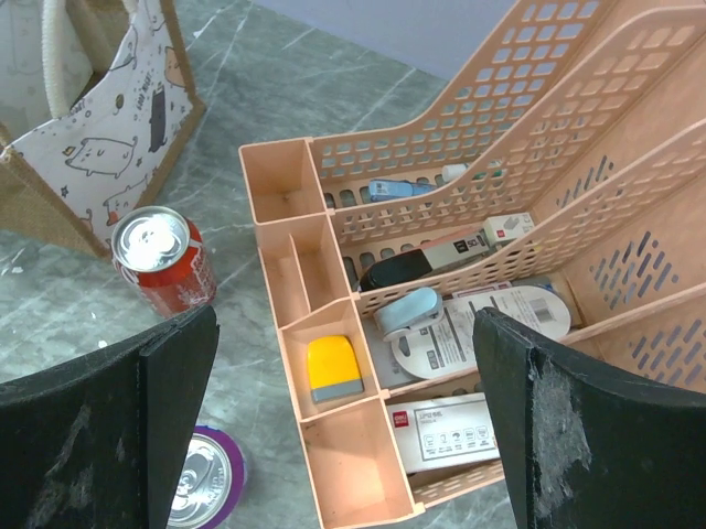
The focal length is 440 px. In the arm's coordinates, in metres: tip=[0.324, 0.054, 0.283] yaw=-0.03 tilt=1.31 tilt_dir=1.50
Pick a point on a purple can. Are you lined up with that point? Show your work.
Purple can: at (214, 473)
Spot straight below the gripper: (316, 395)
Offset right in the picture ~ -0.063 m
Offset up in the picture ~ -0.056 m
Picture right, in the arm's axes = (cos(yaw), sin(yaw)) = (cos(-0.03), sin(-0.03)) = (1.000, -0.030)
Picture up, in the arm's axes = (-sin(yaw), cos(yaw)) = (0.030, 1.000)
Move = offset right * picture right + offset up * picture up = -0.063 * (1.000, -0.030) + (-0.056) * (0.030, 1.000) = (-0.065, -0.054) m
Goal = tip + move = (0.324, 0.054) + (-0.065, -0.054) = (0.259, 0.000) m
Distance to move = sqrt((-0.065)**2 + (-0.054)**2) = 0.085 m
Lined up (within 0.02 m)? 0.085 >= 0.02, so no
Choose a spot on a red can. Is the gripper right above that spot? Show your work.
Red can: at (160, 256)
Spot straight below the gripper: (316, 395)
Offset right in the picture ~ -0.120 m
Offset up in the picture ~ 0.086 m
Picture right, in the arm's axes = (cos(yaw), sin(yaw)) = (cos(-0.03), sin(-0.03)) = (1.000, -0.030)
Picture up, in the arm's axes = (-sin(yaw), cos(yaw)) = (0.030, 1.000)
Move = offset right * picture right + offset up * picture up = -0.120 * (1.000, -0.030) + 0.086 * (0.030, 1.000) = (-0.117, 0.090) m
Goal = tip + move = (0.324, 0.054) + (-0.117, 0.090) = (0.207, 0.144) m
Distance to move = sqrt((-0.117)**2 + 0.090**2) = 0.148 m
Lined up (within 0.02 m)? 0.148 >= 0.02, so no
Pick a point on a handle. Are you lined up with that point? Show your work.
Handle: at (55, 94)
Spot straight below the gripper: (316, 395)
Offset right in the picture ~ -0.191 m
Offset up in the picture ~ 0.177 m
Picture right, in the arm's axes = (cos(yaw), sin(yaw)) = (cos(-0.03), sin(-0.03)) = (1.000, -0.030)
Picture up, in the arm's axes = (-sin(yaw), cos(yaw)) = (0.030, 1.000)
Move = offset right * picture right + offset up * picture up = -0.191 * (1.000, -0.030) + 0.177 * (0.030, 1.000) = (-0.186, 0.183) m
Goal = tip + move = (0.324, 0.054) + (-0.186, 0.183) = (0.138, 0.237) m
Distance to move = sqrt((-0.186)**2 + 0.183**2) = 0.261 m
Lined up (within 0.02 m)? 0.261 >= 0.02, so no
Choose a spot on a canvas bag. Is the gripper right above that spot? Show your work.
Canvas bag: at (96, 162)
Spot straight below the gripper: (316, 395)
Offset right in the picture ~ -0.190 m
Offset up in the picture ~ 0.173 m
Picture right, in the arm's axes = (cos(yaw), sin(yaw)) = (cos(-0.03), sin(-0.03)) = (1.000, -0.030)
Picture up, in the arm's axes = (-sin(yaw), cos(yaw)) = (0.030, 1.000)
Move = offset right * picture right + offset up * picture up = -0.190 * (1.000, -0.030) + 0.173 * (0.030, 1.000) = (-0.185, 0.179) m
Goal = tip + move = (0.324, 0.054) + (-0.185, 0.179) = (0.139, 0.233) m
Distance to move = sqrt((-0.185)**2 + 0.179**2) = 0.257 m
Lined up (within 0.02 m)? 0.257 >= 0.02, so no
